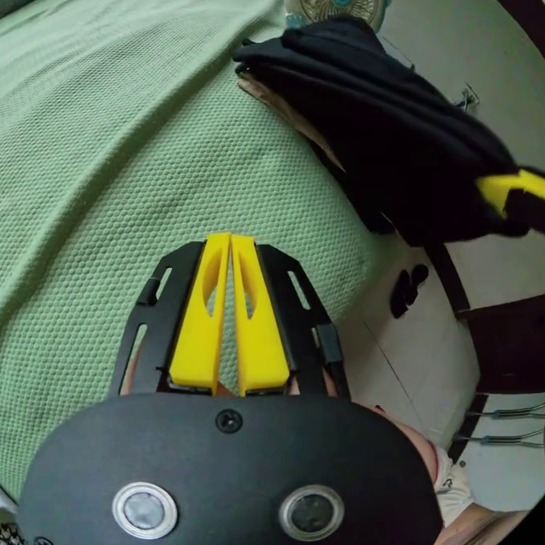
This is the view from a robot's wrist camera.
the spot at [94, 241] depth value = 0.172m.
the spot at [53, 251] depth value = 0.150m.
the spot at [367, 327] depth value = 0.943m.
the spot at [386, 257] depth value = 0.330m.
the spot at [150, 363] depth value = 0.061m.
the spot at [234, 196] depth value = 0.235m.
